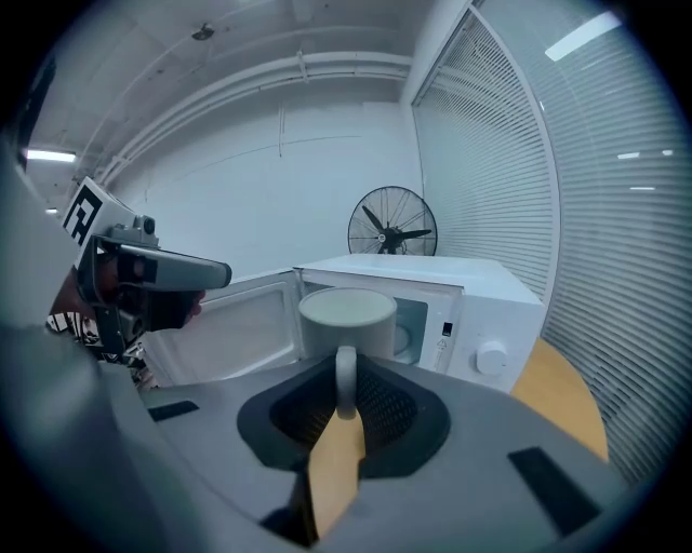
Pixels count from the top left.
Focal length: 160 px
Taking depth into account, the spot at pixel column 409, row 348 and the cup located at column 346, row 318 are 336 millimetres apart.
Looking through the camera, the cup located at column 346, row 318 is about 114 millimetres away.
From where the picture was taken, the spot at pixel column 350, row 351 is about 104 millimetres away.
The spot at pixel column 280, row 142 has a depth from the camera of 1405 millimetres.
